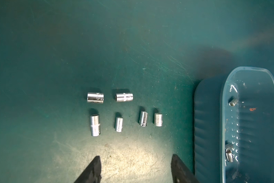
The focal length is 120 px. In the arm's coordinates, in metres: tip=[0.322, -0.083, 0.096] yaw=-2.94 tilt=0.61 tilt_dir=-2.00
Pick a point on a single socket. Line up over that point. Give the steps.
Single socket: pixel (233, 102)
Where the gripper would land: (117, 124)
Error right in the image ~ 0.263 m
Error up in the image ~ 0.018 m
Image right, in the arm's axes = (cos(yaw), sin(yaw)) = (cos(-2.94), sin(-2.94)) = (-0.980, -0.200)
Image up, in the arm's axes = (-sin(yaw), cos(yaw)) = (0.200, -0.980)
Move = error right * image right + error up * image up = 0.263 * (-0.980, -0.200) + 0.018 * (0.200, -0.980) = (-0.254, -0.070) m
Target = tip + move = (0.322, -0.083) + (-0.254, -0.070) = (0.068, -0.153) m
Length of the move = sqrt((-0.254)**2 + (-0.070)**2) = 0.263 m
Lined up before moving (within 0.02 m)? 0.263 >= 0.02, so no
